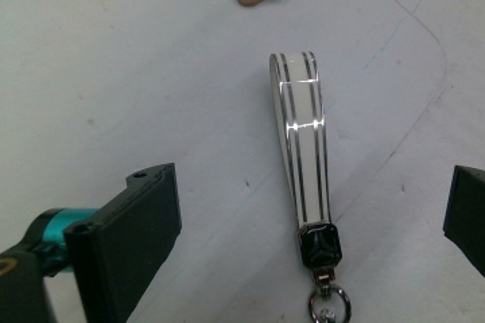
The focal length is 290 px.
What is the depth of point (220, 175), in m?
0.124
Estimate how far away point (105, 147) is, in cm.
12.0
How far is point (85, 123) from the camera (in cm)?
12.2
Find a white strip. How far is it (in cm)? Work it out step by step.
Pixel: (299, 112)
Opposite edges: (291, 54), (315, 222)
Span in pixels = √((315 − 291)² + (222 − 54)²) = 170 px
Real span ≈ 6.9 cm
Distance = focal length × real span / span in pixels = 290 × 6.9 / 170 = 11.8 cm
